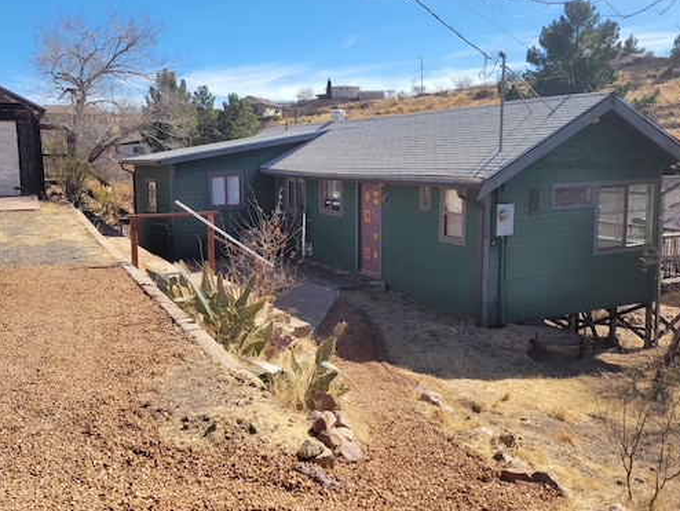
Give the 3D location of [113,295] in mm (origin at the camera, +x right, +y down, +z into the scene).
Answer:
(-2869, 506, 8135)

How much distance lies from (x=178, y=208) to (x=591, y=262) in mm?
10127

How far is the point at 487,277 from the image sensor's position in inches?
447

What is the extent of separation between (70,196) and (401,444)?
1865 centimetres

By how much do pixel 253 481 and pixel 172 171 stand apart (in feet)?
46.5

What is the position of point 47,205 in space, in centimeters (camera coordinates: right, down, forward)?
(-818, -139, 1782)

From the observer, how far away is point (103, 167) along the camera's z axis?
30.4 metres

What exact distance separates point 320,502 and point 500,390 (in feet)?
18.0

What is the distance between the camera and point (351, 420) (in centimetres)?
529

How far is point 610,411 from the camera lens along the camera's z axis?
8.39 meters

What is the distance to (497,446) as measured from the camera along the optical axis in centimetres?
540

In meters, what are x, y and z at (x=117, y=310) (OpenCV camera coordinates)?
(-2.56, 0.63, 7.40)

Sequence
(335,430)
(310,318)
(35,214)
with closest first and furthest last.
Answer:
(335,430) → (310,318) → (35,214)

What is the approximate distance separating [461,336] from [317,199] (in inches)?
260

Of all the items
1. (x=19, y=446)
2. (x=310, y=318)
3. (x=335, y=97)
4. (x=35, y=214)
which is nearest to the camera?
(x=19, y=446)

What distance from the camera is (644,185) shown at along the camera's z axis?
1302 centimetres

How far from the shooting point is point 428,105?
54.2 m

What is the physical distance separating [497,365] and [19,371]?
6805 mm

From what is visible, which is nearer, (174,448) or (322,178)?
(174,448)

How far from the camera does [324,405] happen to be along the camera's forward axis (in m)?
5.33

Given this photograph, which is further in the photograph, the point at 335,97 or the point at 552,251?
the point at 335,97

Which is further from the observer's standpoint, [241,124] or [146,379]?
[241,124]

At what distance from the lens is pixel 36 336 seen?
6290mm
